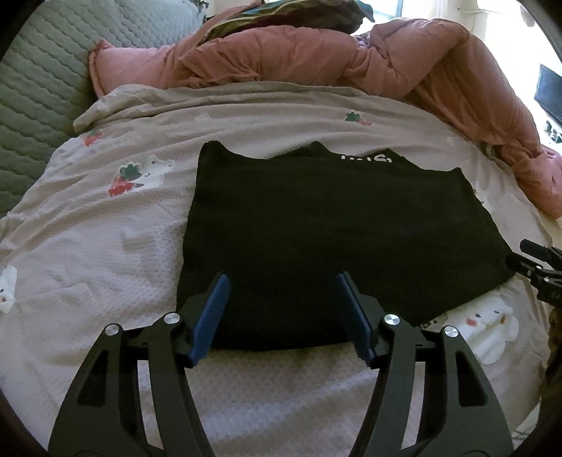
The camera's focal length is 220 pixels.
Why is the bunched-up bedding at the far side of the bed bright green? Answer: The bunched-up bedding is not bright green; it is a pinkish, salmon-like colour.
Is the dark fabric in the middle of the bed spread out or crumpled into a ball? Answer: The dark fabric is spread out mostly flat on the bed.
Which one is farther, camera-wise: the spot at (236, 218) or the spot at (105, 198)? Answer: the spot at (105, 198)
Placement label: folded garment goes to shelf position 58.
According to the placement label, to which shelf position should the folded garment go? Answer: The folded garment should go to shelf position 58.
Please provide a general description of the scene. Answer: A piece of black fabric lies on a bed covered with a pale, printed sheet. Bunched pinkish bedding is pushed toward the far side, and a grey quilted surface is visible at the upper left. Black mechanical gripper fingers extend into the view from the bottom and the right edge.
